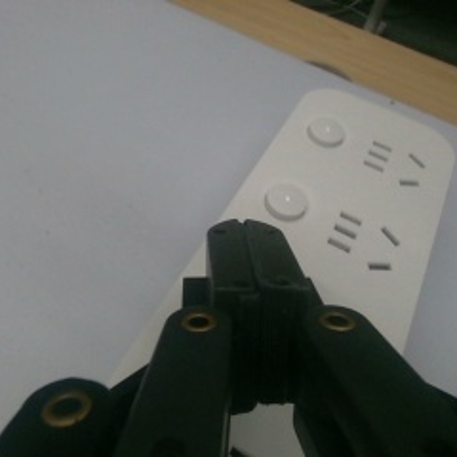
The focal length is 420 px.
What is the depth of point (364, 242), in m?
0.133
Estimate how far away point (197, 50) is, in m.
0.234
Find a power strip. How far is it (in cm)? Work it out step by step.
Pixel: (345, 185)
Endpoints: (271, 146), (429, 249)
Size in pixels = sqrt((429 - 271)**2 + (249 - 146)**2) = 189 px
True size ~ 6.4 cm
Depth = focal length * true size / size in pixels = 420 * 6.4 / 189 = 14.2 cm
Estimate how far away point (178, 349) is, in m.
0.063
